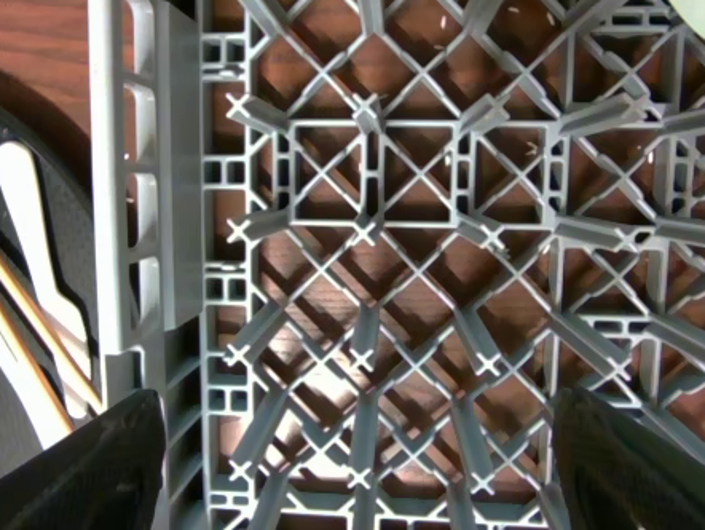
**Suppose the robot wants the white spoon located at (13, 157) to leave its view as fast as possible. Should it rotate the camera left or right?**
right

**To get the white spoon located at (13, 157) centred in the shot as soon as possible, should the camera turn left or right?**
left

